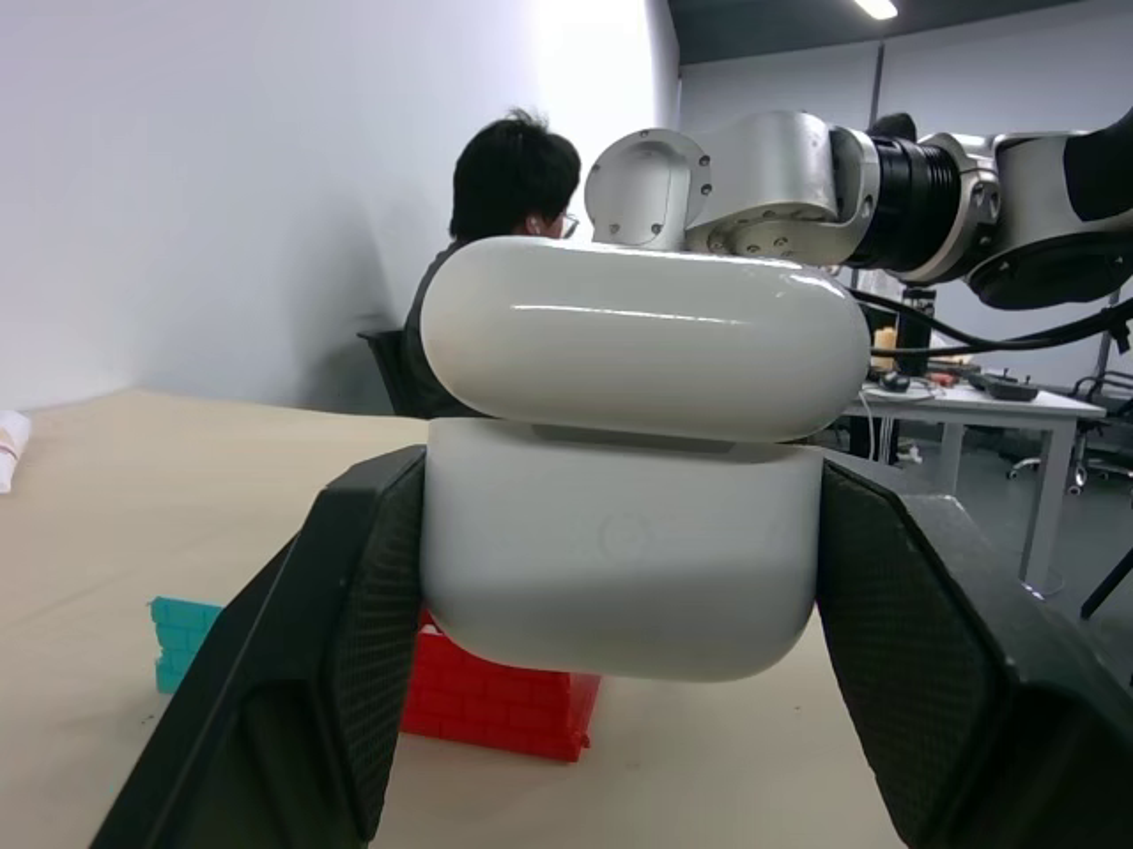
### How wide do my fingers need to spread to hold the white case? Reply in plain English.
Side to side, the width of the white case is about 1.2 inches.

### Looking at this photo, what's the depth of the white case? Reply in plain English.
The camera is separated from the white case by 3.2 inches.

### What size is the white case along its longest edge? Reply in plain English.
Based on the photo, the length of the white case is estimated at 1.9 inches.

